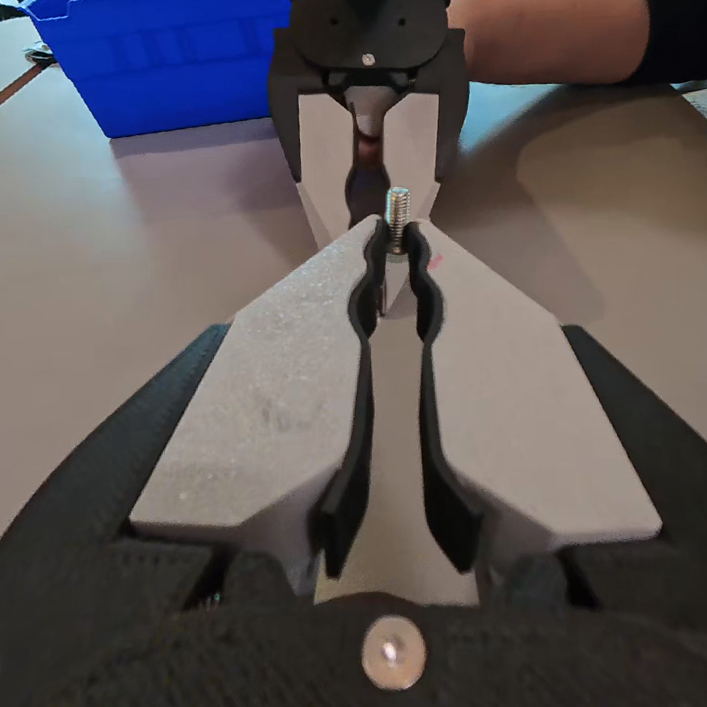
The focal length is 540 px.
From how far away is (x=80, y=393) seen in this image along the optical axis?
0.25 metres

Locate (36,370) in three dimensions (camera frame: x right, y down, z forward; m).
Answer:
(-0.144, 0.002, 0.268)

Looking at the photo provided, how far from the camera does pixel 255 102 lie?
40.5 centimetres

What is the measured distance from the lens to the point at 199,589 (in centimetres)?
6.5

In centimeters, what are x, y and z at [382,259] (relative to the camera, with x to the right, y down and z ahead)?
(0.7, -2.4, 12.7)

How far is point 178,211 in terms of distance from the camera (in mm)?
342

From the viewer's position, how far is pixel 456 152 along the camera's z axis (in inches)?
13.47

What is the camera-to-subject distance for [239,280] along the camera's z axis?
287 millimetres

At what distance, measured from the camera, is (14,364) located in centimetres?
27.2

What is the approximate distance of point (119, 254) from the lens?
321 millimetres

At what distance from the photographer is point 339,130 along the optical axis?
0.24 metres
